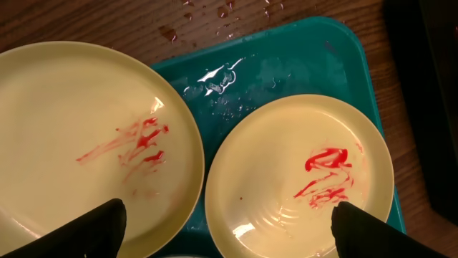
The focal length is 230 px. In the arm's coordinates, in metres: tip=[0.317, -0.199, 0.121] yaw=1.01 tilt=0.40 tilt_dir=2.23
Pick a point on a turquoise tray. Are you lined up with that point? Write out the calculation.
Turquoise tray: at (300, 64)
Going straight down, the gripper lands at: (210, 153)
Offset right in the image: about 0.087 m
Offset up in the image: about 0.085 m
Image right, in the arm's axes = (cos(yaw), sin(yaw)) = (cos(1.01), sin(1.01)) = (0.532, 0.847)
Image up, in the arm's axes = (-sin(yaw), cos(yaw)) = (-0.847, 0.532)
Move = offset right * image right + offset up * image up = 0.087 * (0.532, 0.847) + 0.085 * (-0.847, 0.532) = (-0.026, 0.119) m
New position = tip + move = (0.317, -0.199) + (-0.026, 0.119) = (0.291, -0.080) m
Distance to move = sqrt((-0.026)^2 + 0.119^2) = 0.122 m
Lined up (within 0.02 m)? 0.122 >= 0.02, so no
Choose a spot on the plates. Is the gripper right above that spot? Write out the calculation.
Plates: at (300, 179)
Going straight down, the gripper lands at: (210, 153)
Offset right in the image: about 0.090 m
Offset up in the image: about -0.027 m
Image right, in the arm's axes = (cos(yaw), sin(yaw)) = (cos(1.01), sin(1.01)) = (0.532, 0.847)
Image up, in the arm's axes = (-sin(yaw), cos(yaw)) = (-0.847, 0.532)
Move = offset right * image right + offset up * image up = 0.090 * (0.532, 0.847) + (-0.027) * (-0.847, 0.532) = (0.071, 0.062) m
New position = tip + move = (0.317, -0.199) + (0.071, 0.062) = (0.388, -0.137) m
Distance to move = sqrt(0.071^2 + 0.062^2) = 0.094 m
Lined up (within 0.02 m)? 0.094 >= 0.02, so no
